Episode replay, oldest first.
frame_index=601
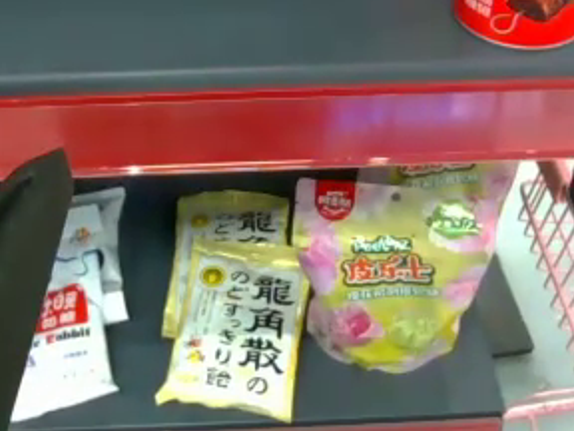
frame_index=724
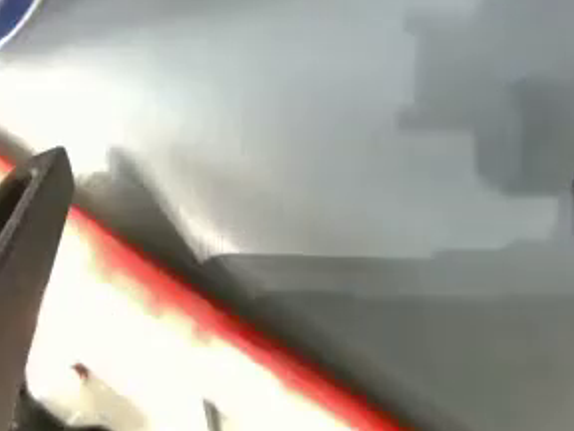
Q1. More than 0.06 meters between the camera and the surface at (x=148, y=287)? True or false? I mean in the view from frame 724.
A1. True.

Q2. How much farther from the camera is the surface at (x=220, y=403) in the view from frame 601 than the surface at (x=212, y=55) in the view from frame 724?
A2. 0.500 meters.

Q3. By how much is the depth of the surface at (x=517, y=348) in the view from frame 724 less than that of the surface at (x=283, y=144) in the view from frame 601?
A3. 0.182 meters.

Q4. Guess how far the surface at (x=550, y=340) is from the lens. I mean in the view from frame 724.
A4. 0.138 meters.

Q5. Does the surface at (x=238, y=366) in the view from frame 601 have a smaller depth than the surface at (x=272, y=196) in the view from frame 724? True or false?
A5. False.

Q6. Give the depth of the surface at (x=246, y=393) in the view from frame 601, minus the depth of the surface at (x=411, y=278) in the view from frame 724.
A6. 0.505 meters.

